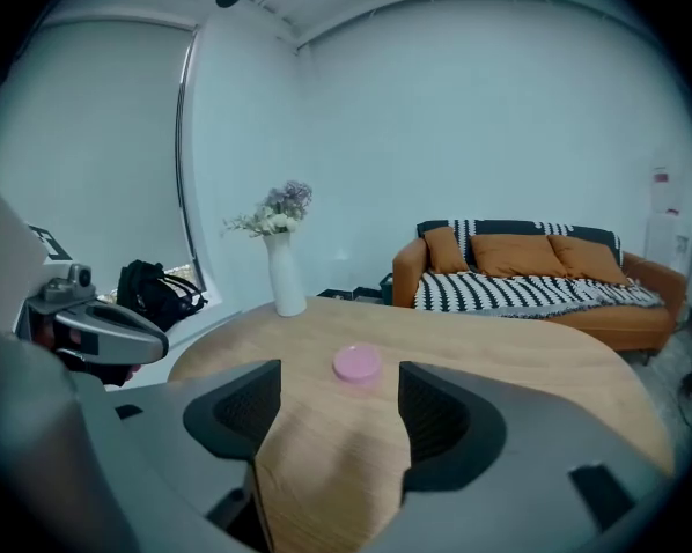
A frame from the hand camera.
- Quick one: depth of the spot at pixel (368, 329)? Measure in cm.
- It's about 38.8 cm away.
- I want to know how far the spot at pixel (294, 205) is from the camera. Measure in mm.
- Estimated at 441 mm.
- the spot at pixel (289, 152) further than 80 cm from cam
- yes
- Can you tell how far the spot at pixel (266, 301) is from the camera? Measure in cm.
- Roughly 110.1 cm.
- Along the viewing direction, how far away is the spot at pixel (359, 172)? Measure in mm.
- 1271 mm.
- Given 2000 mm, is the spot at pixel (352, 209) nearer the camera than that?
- yes
